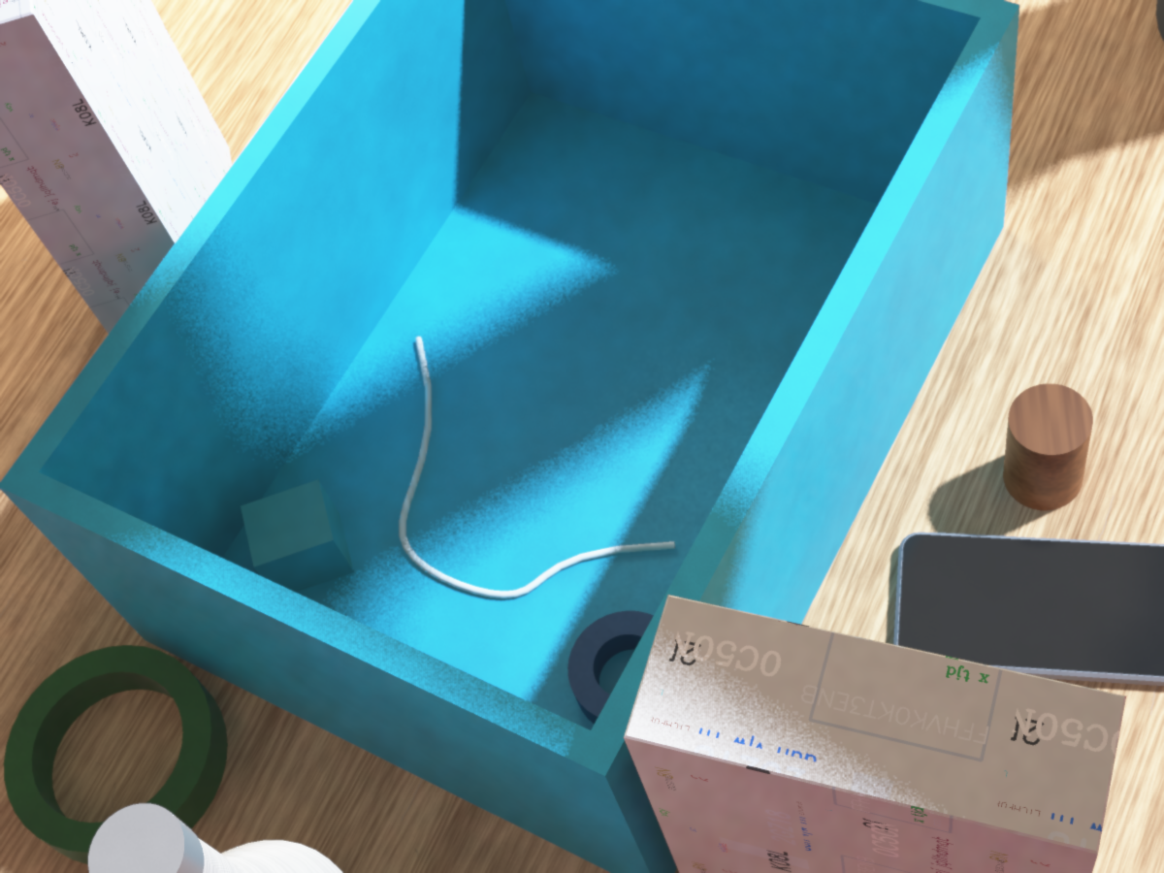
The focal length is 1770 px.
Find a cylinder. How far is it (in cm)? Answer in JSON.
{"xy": [1047, 446], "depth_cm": 81.7}
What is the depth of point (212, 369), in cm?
85.2
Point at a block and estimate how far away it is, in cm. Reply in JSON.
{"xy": [297, 537], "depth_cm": 87.6}
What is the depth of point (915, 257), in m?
0.795
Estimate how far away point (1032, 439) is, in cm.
81.9
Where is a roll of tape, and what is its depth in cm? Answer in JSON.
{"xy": [75, 698], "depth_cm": 88.1}
